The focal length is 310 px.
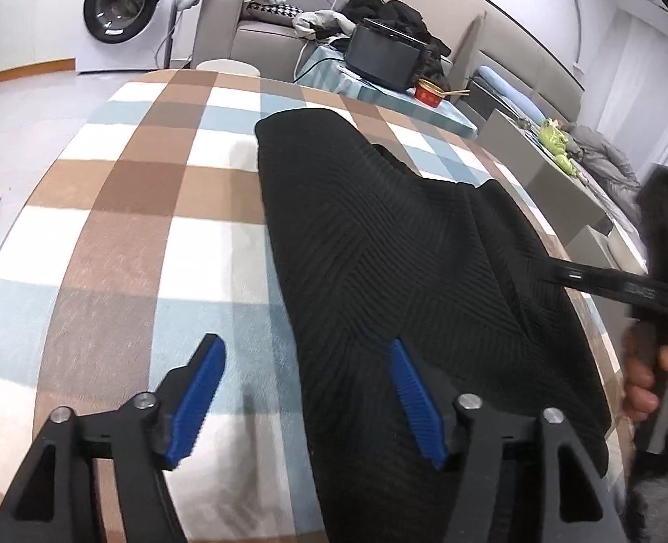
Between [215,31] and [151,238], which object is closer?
[151,238]

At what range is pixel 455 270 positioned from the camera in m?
0.24

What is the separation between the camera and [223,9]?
1.03m

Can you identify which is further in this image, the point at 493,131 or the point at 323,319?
the point at 493,131

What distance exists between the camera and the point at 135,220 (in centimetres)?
17.8

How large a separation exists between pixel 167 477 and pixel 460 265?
0.816ft

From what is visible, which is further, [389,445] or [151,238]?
[151,238]

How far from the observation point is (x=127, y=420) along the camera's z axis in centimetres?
5.9

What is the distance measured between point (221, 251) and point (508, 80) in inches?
130.62

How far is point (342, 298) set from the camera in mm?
175

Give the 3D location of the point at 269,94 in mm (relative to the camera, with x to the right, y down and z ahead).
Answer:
(-85, -246, 370)

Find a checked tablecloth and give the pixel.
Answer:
(130, 225)

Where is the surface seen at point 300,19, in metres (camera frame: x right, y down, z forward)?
(-0.136, -1.303, 1.192)

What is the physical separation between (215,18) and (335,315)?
1.67 m

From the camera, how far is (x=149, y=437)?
2.32 inches

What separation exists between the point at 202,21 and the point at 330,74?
2.655 ft

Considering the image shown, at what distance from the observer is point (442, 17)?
71.74 inches

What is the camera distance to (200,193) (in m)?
0.21
